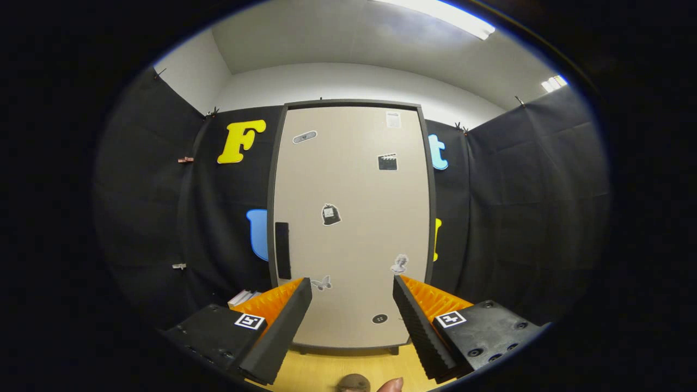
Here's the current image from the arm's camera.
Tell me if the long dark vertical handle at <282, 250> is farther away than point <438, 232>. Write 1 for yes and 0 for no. 0
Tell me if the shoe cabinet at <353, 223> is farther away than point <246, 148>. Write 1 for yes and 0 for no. 0
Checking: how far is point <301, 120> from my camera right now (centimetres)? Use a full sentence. Along the camera's viewing axis, point <301, 120> is 37.8 cm out.
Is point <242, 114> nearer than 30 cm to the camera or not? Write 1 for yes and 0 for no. 0
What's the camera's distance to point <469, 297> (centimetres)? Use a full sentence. The z-distance from the camera to point <469, 297> is 78.2 cm.
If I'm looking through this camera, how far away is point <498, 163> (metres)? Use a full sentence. Point <498, 163> appears at a camera distance of 0.718 m.
